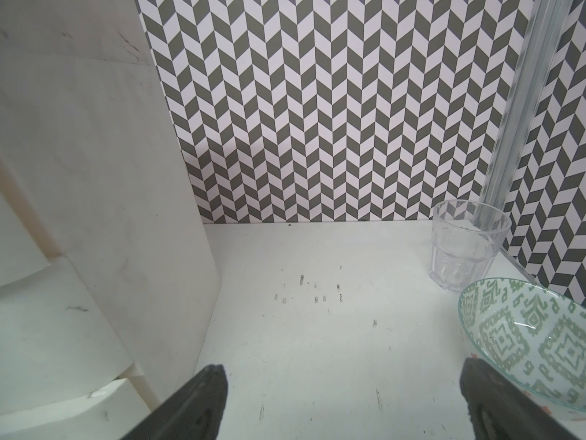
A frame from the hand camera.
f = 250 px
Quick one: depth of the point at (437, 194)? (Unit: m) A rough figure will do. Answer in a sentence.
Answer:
Looking through the camera, the point at (437, 194) is about 0.45 m away.
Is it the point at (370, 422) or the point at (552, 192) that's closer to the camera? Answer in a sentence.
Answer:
Looking at the point at (370, 422) and the point at (552, 192), what sits nearer the lens is the point at (370, 422).
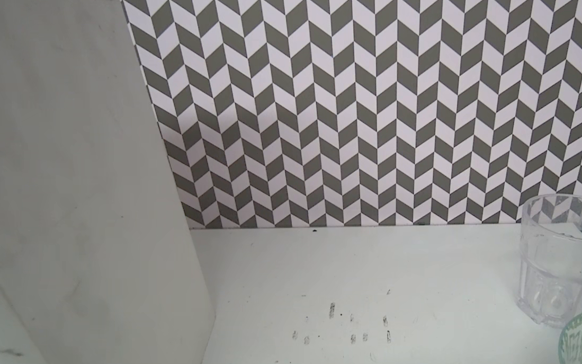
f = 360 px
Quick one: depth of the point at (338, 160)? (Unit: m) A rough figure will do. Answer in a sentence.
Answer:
Looking through the camera, the point at (338, 160) is about 0.47 m away.
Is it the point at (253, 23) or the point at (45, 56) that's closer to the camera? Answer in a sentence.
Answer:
Looking at the point at (253, 23) and the point at (45, 56), what sits nearer the lens is the point at (45, 56).
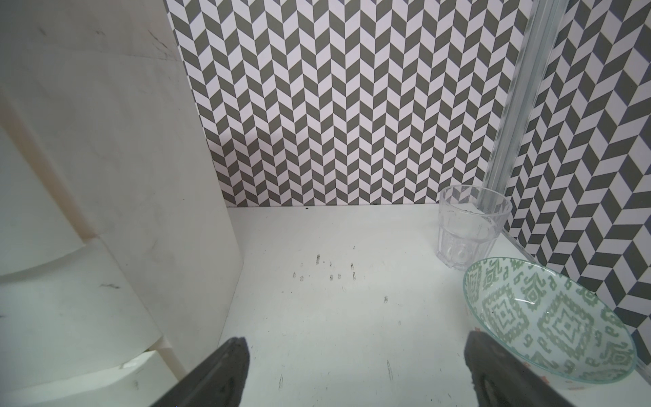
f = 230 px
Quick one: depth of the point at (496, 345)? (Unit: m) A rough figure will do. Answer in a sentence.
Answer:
Looking through the camera, the point at (496, 345) is about 0.08 m away.
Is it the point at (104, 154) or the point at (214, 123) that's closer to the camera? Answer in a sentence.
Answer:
Looking at the point at (104, 154) and the point at (214, 123), what sits nearer the lens is the point at (104, 154).
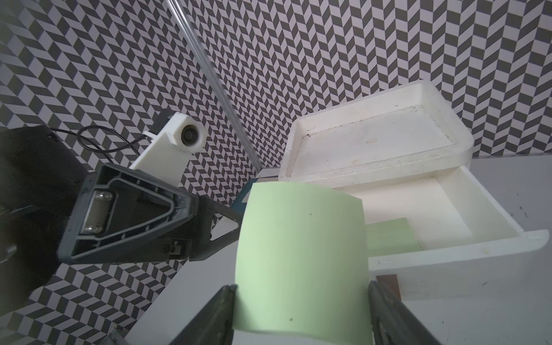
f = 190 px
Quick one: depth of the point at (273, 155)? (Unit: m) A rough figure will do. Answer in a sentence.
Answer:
Looking through the camera, the point at (273, 155) is about 0.88 m away.
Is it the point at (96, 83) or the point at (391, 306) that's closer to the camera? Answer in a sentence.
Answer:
Looking at the point at (96, 83) and the point at (391, 306), what sits nearer the lens is the point at (391, 306).
